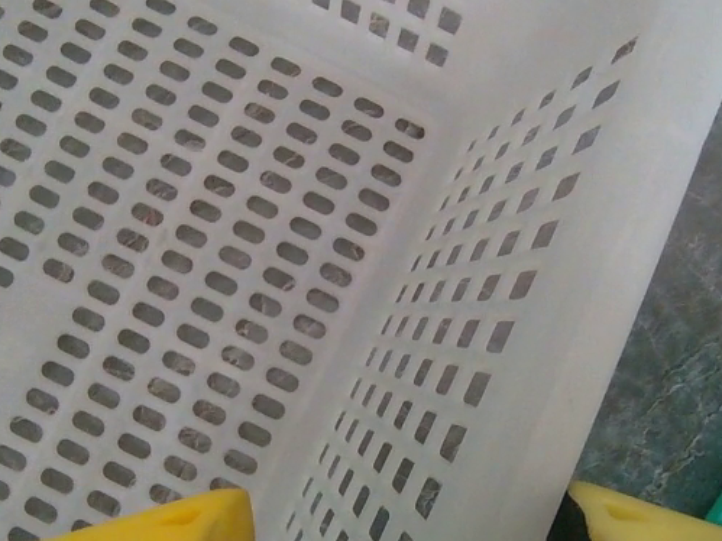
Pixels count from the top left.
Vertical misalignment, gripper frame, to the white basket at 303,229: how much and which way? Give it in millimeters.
up 12
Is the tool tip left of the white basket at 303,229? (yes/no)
no
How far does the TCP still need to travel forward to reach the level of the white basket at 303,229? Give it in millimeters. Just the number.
110
